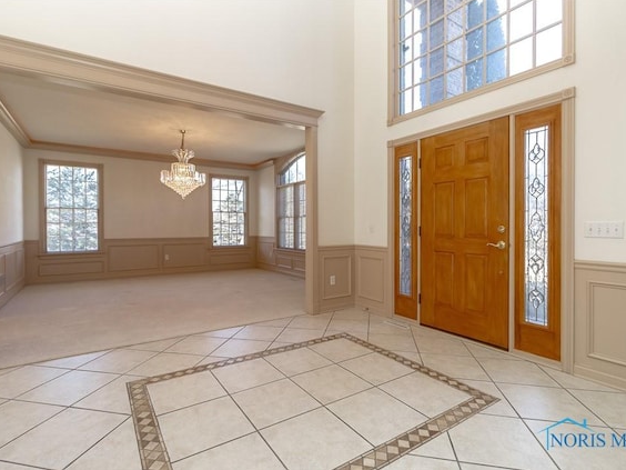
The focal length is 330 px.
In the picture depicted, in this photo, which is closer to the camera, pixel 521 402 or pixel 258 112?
pixel 521 402

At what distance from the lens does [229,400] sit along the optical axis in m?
2.10

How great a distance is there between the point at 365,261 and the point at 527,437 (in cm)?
273

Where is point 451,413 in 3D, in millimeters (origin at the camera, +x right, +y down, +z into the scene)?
(830, 1073, 1973)

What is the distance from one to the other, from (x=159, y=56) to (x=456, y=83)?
2.97m

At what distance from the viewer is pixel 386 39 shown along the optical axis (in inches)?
159

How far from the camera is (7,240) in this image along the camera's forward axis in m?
5.05

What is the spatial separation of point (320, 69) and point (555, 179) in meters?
2.93

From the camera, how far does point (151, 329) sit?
11.7ft

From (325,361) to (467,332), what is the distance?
1.52m

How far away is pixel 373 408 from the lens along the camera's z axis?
203cm

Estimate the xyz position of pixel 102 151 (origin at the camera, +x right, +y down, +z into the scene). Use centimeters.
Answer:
(-456, -181, 699)

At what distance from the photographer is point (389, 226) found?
4.00 m

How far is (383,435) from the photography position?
1772 mm

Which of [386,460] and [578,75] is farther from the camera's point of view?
[578,75]

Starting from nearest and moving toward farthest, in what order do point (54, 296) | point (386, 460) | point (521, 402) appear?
point (386, 460) < point (521, 402) < point (54, 296)

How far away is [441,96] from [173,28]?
111 inches

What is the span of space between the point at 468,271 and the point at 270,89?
2931mm

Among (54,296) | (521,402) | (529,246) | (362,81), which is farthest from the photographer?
(54,296)

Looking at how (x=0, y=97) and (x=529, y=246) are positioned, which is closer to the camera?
(x=529, y=246)

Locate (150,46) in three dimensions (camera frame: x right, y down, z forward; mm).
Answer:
(-1538, -1786, 3053)

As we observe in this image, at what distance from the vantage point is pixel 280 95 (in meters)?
3.84

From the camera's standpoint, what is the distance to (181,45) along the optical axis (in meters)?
3.21
